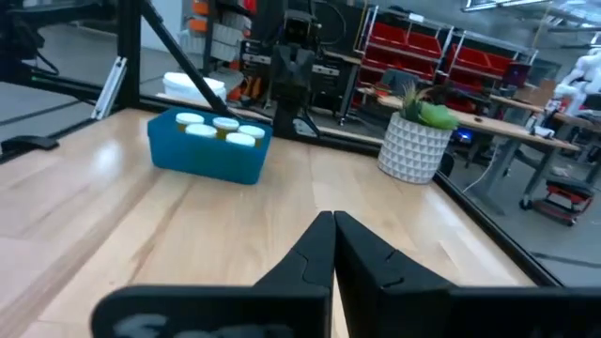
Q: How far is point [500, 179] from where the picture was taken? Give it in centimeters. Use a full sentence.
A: Point [500, 179] is at a depth of 349.0 cm.
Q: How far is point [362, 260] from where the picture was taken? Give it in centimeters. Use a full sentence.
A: Point [362, 260] is at a depth of 6.9 cm.
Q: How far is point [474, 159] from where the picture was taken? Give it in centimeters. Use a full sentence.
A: Point [474, 159] is at a depth of 377.9 cm.
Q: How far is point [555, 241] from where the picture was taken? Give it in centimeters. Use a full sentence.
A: Point [555, 241] is at a depth of 248.8 cm.
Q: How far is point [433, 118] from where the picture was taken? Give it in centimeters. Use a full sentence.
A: Point [433, 118] is at a depth of 61.6 cm.
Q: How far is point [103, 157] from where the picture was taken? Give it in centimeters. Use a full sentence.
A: Point [103, 157] is at a depth of 46.0 cm.
